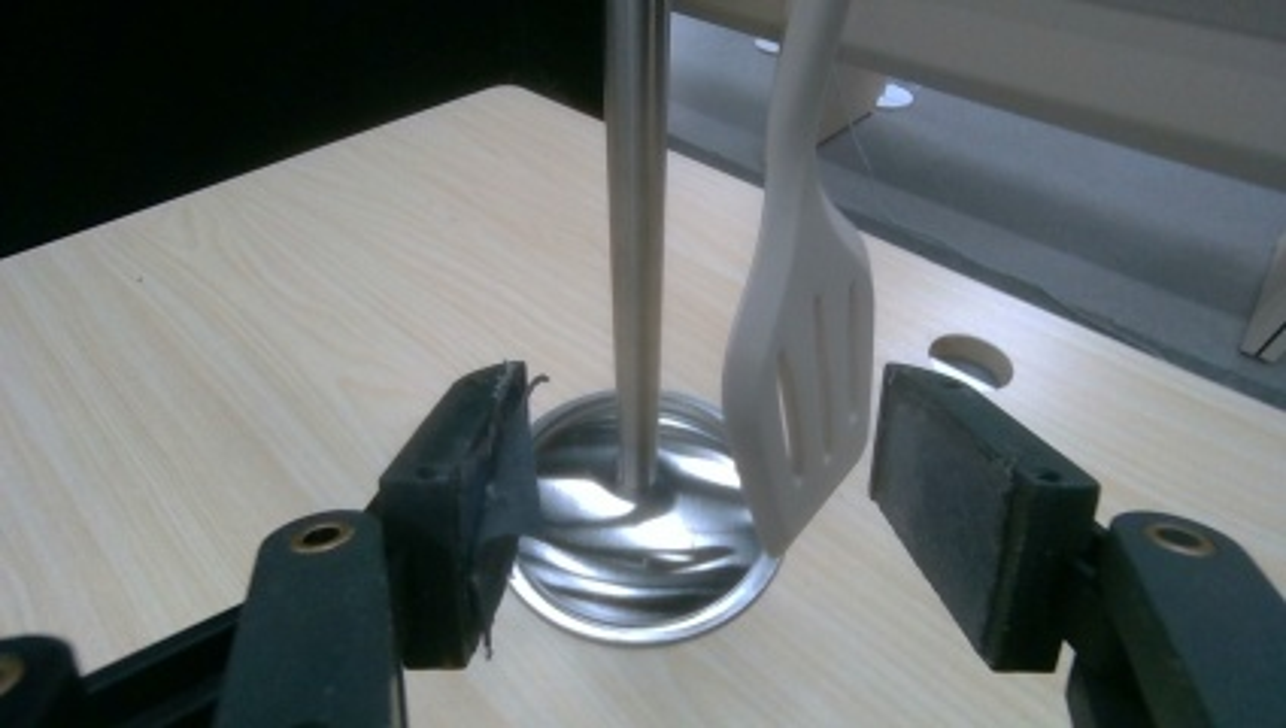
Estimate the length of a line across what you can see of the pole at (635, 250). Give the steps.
True size: about 1.7 cm
Edges: (611, 250), (662, 250)
Size in pixels = 662 - 611 = 51 px
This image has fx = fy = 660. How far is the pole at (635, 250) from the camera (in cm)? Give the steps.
Depth = focal length * true size / size in pixels = 660 * 1.7 / 51 = 22.0 cm
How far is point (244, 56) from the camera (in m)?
0.799
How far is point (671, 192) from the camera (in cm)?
54.6
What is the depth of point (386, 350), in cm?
40.9
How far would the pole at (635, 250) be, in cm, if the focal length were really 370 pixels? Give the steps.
Depth = focal length * true size / size in pixels = 370 * 1.7 / 51 = 12.3 cm
